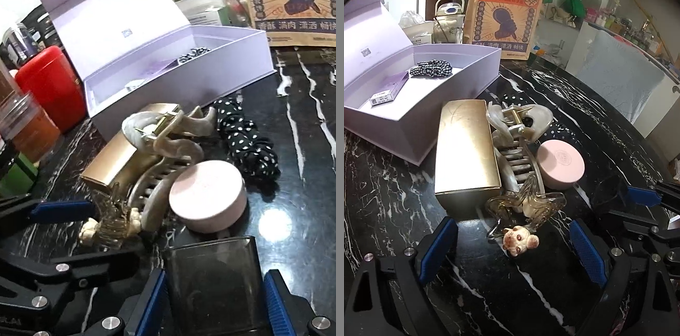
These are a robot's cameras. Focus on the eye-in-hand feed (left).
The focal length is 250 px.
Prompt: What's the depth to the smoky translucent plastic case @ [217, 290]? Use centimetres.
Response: 9.8 cm.

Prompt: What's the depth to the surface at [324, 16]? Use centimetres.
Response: 26.0 cm.

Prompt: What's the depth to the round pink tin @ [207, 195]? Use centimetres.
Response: 15.2 cm.

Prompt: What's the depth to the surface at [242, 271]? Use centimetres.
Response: 10.0 cm.

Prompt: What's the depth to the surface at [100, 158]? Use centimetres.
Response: 21.3 cm.

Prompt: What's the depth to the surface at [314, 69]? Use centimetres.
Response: 25.7 cm.

